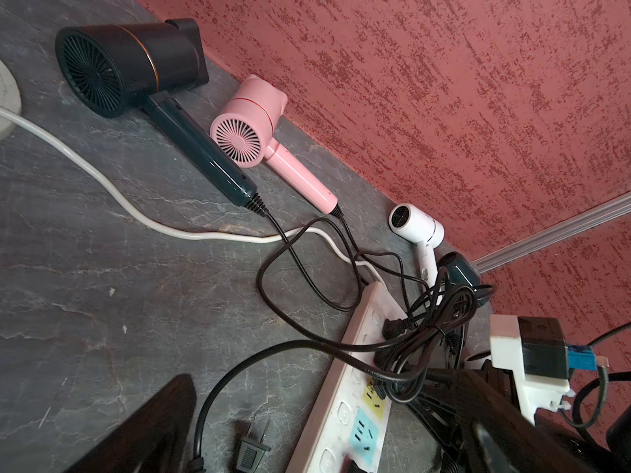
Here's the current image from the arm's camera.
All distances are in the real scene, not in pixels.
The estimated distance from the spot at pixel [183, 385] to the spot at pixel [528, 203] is 85.6 cm.
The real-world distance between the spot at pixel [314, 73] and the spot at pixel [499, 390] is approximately 48.4 cm.
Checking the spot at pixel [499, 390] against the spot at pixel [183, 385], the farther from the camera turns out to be the spot at pixel [499, 390].
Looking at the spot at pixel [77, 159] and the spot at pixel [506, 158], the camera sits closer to the spot at pixel [77, 159].
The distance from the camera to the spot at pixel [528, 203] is 68.2 cm.
